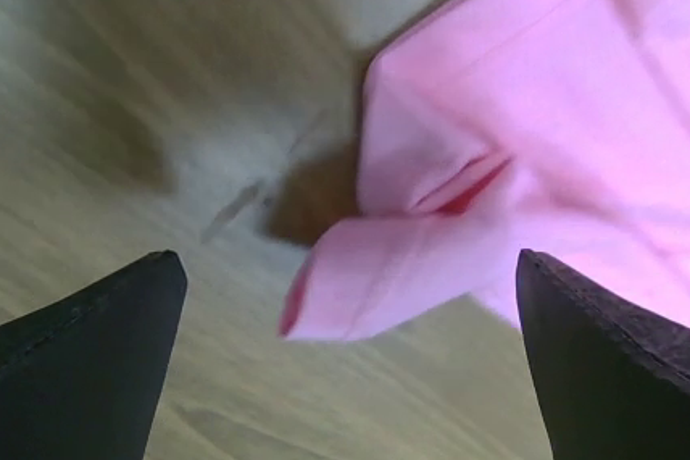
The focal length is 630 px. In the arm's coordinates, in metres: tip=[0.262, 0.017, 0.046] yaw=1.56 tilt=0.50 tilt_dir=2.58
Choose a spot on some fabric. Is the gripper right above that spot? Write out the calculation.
Fabric: at (647, 105)
Spot straight below the gripper: (329, 220)
Error right in the image ≈ 0.100 m
Error up in the image ≈ 0.019 m
Image right, in the arm's axes = (cos(yaw), sin(yaw)) = (cos(1.56), sin(1.56)) = (0.011, 1.000)
Image up, in the arm's axes = (-sin(yaw), cos(yaw)) = (-1.000, 0.011)
Move = error right · image right + error up · image up = 0.100 · (0.011, 1.000) + 0.019 · (-1.000, 0.011) = (-0.018, 0.100) m
Goal = tip + move = (0.262, 0.017) + (-0.018, 0.100) = (0.244, 0.117) m
Distance to move = √((-0.018)² + 0.100²) = 0.102 m
Lined up (within 0.02 m)? 0.102 ≥ 0.02, so no
